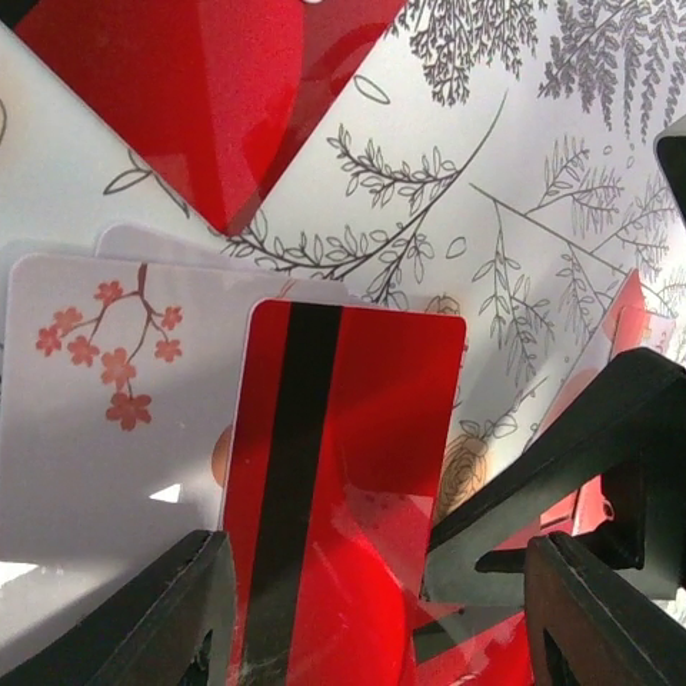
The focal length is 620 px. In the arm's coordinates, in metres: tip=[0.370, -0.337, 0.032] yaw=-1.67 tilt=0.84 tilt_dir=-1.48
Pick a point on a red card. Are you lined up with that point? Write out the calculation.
Red card: at (352, 368)
Going straight down, the gripper lands at: (294, 515)
Offset right in the image ~ 0.015 m
Offset up in the image ~ 0.024 m
Image right, in the arm's axes = (cos(yaw), sin(yaw)) = (cos(-1.67), sin(-1.67)) = (-0.099, -0.995)
Image up, in the arm's axes = (-sin(yaw), cos(yaw)) = (0.995, -0.099)
Move = offset right * image right + offset up * image up = 0.015 * (-0.099, -0.995) + 0.024 * (0.995, -0.099) = (0.022, -0.017) m
New position = tip + move = (0.370, -0.337) + (0.022, -0.017) = (0.392, -0.354) m
Length of the move = sqrt(0.022**2 + (-0.017)**2) = 0.028 m
Lined up (within 0.02 m)? 0.028 >= 0.02, so no
